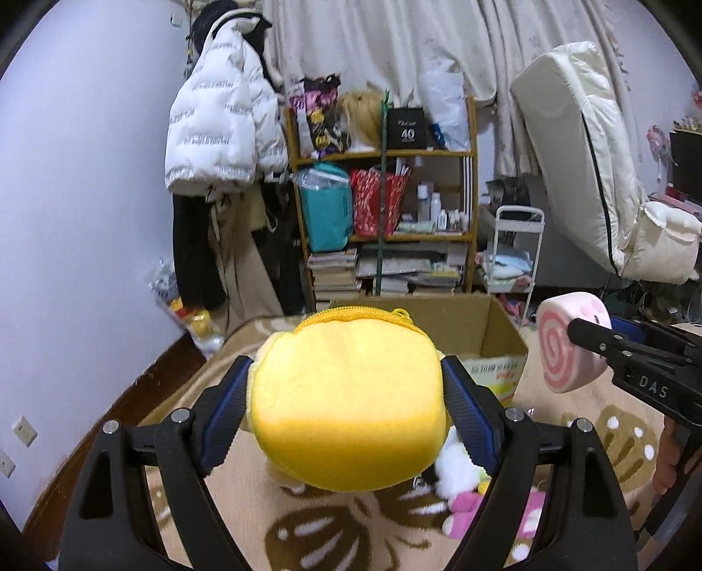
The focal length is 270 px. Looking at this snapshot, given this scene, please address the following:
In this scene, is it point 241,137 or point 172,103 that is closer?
point 241,137

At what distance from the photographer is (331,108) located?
2.826ft

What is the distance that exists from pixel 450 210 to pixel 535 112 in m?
0.576

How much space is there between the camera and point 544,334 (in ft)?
0.599

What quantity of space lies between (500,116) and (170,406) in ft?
4.713

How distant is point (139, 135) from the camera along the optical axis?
0.748m

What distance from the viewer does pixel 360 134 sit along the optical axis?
0.908 m

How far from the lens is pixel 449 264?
1.088m

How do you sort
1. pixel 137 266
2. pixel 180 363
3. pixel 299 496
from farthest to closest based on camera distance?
pixel 180 363
pixel 137 266
pixel 299 496

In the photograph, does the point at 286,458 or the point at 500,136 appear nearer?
the point at 286,458

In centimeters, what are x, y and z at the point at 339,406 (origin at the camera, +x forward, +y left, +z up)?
(8.5, 0.3, -4.0)

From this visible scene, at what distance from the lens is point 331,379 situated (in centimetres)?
9.1

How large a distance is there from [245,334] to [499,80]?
1.309 metres

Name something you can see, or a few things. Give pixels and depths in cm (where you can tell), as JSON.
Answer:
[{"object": "cluttered wooden shelf", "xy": [386, 193], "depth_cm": 93.1}, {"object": "open cardboard box", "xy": [496, 334], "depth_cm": 34.0}, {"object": "hanging white jacket", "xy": [220, 131], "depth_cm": 61.6}, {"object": "leaning mattress", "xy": [584, 153]}, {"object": "small white cart", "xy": [516, 225], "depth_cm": 74.9}, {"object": "round yellow plush pouch", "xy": [351, 404], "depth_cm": 8.6}]

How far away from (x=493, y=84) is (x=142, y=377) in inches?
75.66

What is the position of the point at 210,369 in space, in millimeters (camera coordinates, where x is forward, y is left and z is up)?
(457, 262, -159)

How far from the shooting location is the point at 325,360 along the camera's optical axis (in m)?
0.096

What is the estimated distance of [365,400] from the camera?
0.289 feet
